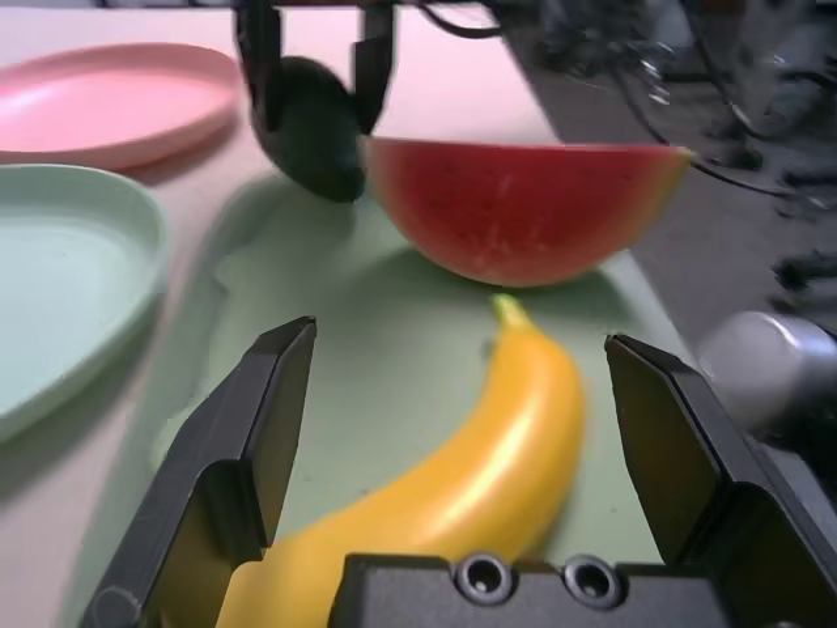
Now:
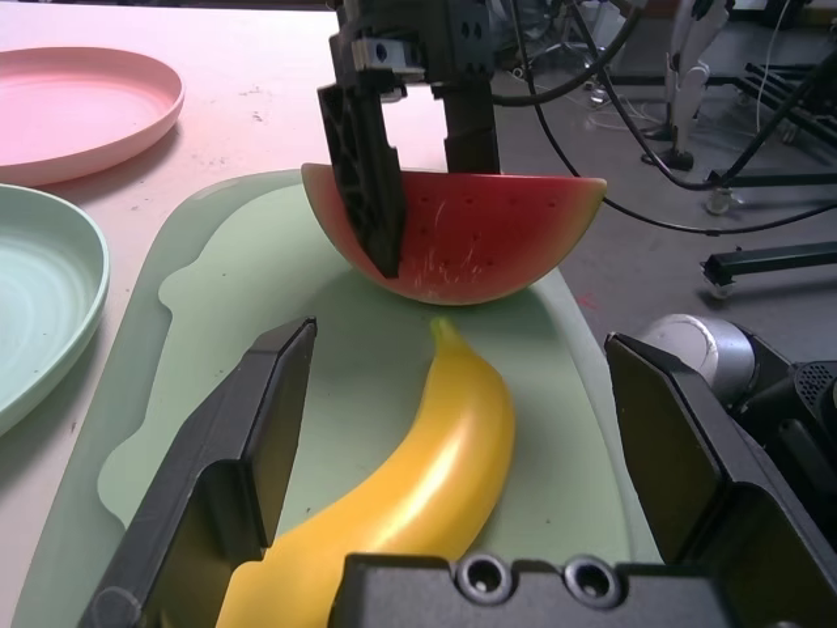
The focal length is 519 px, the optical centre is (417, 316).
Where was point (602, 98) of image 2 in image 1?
[663, 97]
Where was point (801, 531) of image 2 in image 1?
on the gripper
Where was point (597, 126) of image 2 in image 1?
[658, 125]
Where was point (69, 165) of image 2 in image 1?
[135, 148]
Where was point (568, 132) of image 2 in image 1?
[626, 133]
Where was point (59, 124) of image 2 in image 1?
[127, 113]
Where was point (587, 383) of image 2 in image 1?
hidden
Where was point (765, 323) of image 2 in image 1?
out of view
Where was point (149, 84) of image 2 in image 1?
[212, 74]
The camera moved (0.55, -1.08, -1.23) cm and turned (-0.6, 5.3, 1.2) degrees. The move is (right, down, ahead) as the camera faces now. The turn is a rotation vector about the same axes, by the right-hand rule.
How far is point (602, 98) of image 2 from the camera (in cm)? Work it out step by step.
Match in image 1: (663, 97)
Lens distortion: small
Corrected for the turn = (663, 97) rotated by (0.6, -5.3, -1.2) degrees = (603, 95)
Disparity in y = 95 - 98 = -3 px, too small to triangulate
Depth by eye ~ 243.8 cm
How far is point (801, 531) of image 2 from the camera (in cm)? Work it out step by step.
Match in image 1: it moves with the camera, so can't triangulate
Depth by eye ~ 6.9 cm
